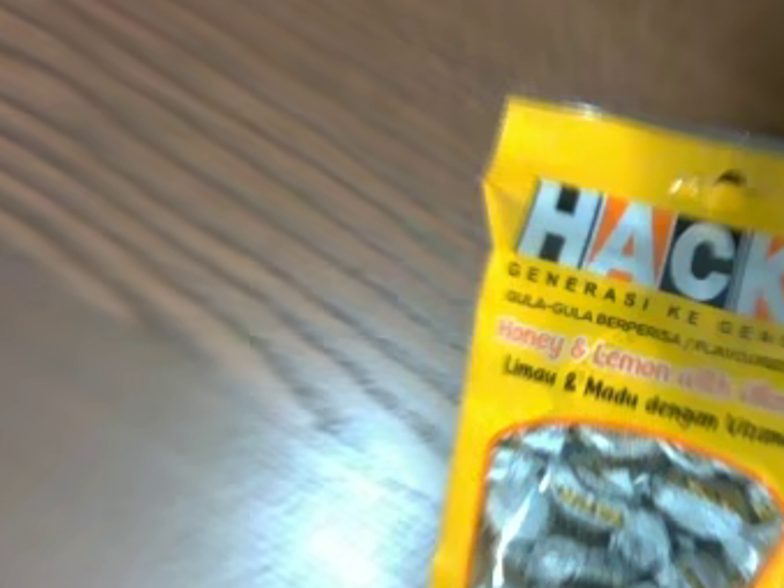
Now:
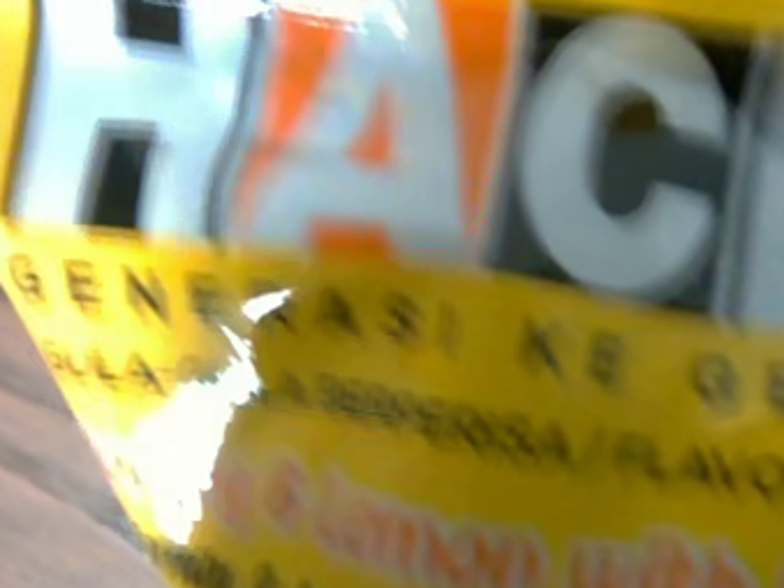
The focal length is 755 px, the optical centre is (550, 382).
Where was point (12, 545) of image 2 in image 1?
[360, 447]
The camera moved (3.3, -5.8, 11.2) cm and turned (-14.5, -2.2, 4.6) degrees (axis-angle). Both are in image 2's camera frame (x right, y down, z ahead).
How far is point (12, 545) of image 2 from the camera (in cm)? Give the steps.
In image 1: (360, 447)
Lens distortion: too large to triangulate
Estimated depth ≈ 11.2 cm
